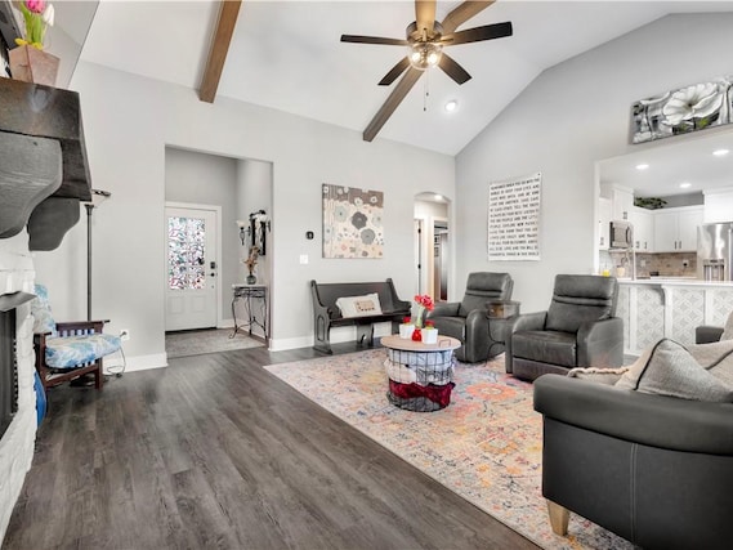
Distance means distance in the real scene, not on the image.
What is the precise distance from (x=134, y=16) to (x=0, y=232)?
11.2ft

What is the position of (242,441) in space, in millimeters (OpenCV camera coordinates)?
(-782, 1057, 2439)

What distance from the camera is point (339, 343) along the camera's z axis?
17.8 ft

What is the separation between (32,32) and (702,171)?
6.97 metres

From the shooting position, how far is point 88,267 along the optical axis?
376 cm

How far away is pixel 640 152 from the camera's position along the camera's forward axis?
426 cm

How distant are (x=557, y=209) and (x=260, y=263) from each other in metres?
4.49

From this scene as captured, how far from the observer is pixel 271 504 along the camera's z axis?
5.88ft

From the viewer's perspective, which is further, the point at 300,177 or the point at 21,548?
the point at 300,177

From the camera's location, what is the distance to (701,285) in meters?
3.95

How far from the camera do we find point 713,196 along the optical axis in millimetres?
5822

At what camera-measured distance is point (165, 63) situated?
407 cm

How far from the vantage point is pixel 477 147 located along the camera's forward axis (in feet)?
20.5

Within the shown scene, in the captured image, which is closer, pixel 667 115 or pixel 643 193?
pixel 667 115

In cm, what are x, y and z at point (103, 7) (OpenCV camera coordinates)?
(-234, -239, 348)

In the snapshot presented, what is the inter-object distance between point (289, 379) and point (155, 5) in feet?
12.1

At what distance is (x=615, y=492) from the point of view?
4.20 ft

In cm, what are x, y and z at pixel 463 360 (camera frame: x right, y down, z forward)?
(108, 95, 416)

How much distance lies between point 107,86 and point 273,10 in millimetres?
1849

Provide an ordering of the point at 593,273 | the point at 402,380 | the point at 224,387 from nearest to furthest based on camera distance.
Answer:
the point at 402,380, the point at 224,387, the point at 593,273

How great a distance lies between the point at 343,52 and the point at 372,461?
433cm

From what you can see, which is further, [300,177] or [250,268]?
[250,268]

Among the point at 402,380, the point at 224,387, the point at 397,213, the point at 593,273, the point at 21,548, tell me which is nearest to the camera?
the point at 21,548
